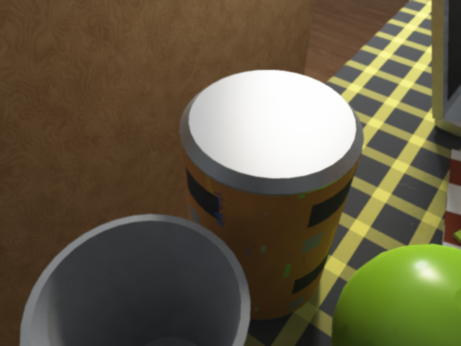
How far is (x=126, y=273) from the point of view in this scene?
0.174 m

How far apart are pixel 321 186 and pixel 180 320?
4.04 inches

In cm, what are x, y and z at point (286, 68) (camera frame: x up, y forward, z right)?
(17.8, 71.2, 9.5)

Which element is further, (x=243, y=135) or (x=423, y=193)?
(x=423, y=193)

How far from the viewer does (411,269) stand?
16.1 cm

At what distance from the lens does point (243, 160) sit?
150mm

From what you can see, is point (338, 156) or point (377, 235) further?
point (377, 235)

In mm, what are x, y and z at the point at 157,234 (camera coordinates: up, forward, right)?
(-24, 163, -29)

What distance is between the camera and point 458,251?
169 millimetres

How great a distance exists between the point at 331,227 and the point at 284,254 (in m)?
0.024

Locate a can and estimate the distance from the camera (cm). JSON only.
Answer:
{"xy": [271, 178], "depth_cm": 14.4}

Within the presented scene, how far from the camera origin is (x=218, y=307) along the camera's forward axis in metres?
0.170

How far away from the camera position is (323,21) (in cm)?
169.7

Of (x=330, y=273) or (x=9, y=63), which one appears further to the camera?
(x=9, y=63)

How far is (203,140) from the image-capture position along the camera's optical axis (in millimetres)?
157

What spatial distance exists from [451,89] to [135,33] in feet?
0.918

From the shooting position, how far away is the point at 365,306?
16.0 centimetres

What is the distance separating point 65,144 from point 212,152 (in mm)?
278
